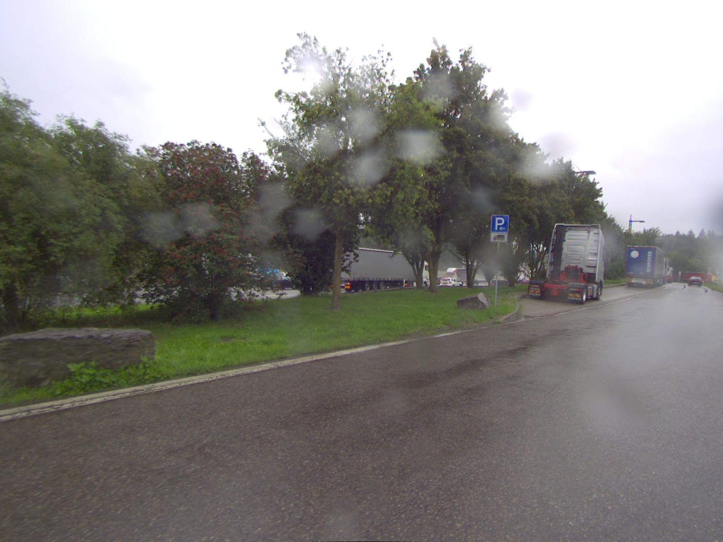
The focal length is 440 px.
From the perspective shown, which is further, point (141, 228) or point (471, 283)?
point (471, 283)

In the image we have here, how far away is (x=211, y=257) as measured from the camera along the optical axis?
397 inches

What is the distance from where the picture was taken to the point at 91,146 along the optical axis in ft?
28.6

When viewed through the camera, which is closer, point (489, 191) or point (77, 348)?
point (77, 348)

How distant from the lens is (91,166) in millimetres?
8877

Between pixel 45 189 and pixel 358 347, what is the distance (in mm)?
6534

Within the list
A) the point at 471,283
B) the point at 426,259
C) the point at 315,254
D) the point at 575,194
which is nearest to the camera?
the point at 315,254

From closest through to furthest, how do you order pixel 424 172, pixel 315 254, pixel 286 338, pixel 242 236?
pixel 286 338 < pixel 242 236 < pixel 424 172 < pixel 315 254

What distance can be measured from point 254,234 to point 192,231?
157 centimetres

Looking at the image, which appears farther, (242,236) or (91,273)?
(242,236)

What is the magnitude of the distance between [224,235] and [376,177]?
4.29 m

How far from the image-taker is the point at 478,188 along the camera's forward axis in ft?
63.8

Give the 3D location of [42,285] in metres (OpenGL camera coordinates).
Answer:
(-5.55, -0.24, -7.83)

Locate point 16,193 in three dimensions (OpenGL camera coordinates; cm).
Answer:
(-527, 113, -690)

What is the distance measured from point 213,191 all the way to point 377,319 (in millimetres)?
5140

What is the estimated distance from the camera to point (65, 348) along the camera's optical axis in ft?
16.9

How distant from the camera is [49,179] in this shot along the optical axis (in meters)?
7.70

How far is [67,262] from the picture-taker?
7.62 meters

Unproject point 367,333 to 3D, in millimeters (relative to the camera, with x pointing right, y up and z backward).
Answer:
(125, -1240, -9175)

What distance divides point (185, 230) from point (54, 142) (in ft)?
9.23

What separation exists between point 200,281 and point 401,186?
5441 mm

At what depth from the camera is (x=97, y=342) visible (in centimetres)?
544

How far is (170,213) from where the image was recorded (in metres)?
10.4
